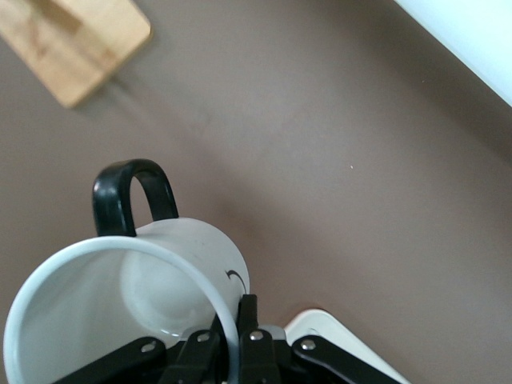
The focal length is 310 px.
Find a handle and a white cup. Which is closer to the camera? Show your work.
Handle: at (110, 191), depth ≈ 13.3 cm
White cup: at (118, 287), depth ≈ 20.3 cm
Comparison: 13.3 < 20.3
Closer to the camera: handle
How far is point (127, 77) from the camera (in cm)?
41.7
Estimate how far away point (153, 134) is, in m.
0.43
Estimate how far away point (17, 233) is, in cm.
45.0
